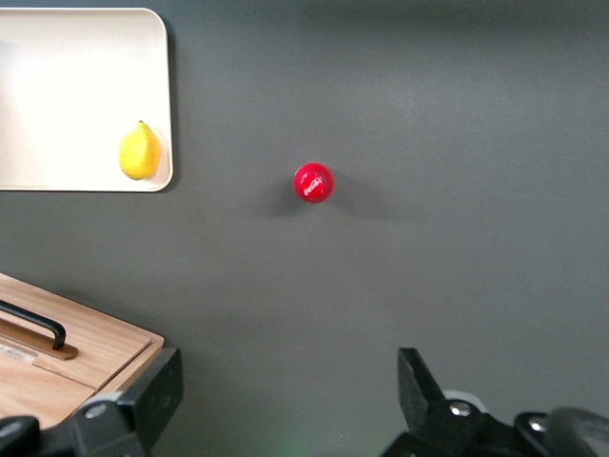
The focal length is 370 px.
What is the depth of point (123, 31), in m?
0.536
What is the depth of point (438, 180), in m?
0.562
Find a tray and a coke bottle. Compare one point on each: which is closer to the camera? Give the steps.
Tray: at (76, 94), depth: about 55.0 cm
Coke bottle: at (313, 183), depth: about 43.6 cm
Compare the depths: 43.6 < 55.0
Closer to the camera: coke bottle
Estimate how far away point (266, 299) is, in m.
0.597
